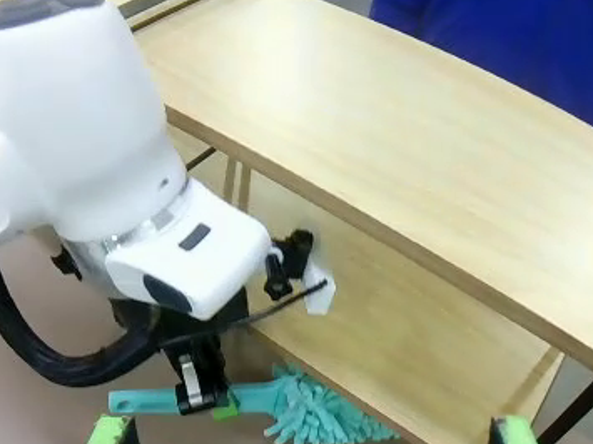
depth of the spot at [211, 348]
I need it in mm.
421 mm.
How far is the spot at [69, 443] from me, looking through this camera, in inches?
21.8 in.
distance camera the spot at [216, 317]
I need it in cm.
39.1 cm.
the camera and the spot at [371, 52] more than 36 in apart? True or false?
False.
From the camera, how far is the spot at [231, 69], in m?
0.415 m.
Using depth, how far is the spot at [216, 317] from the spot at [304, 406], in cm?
15.1 cm.
